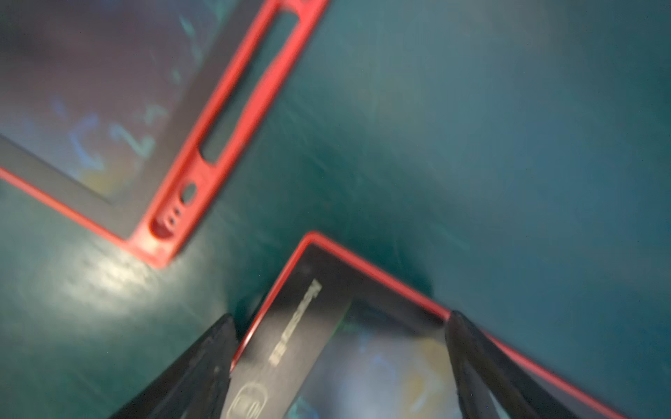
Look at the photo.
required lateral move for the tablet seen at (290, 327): left
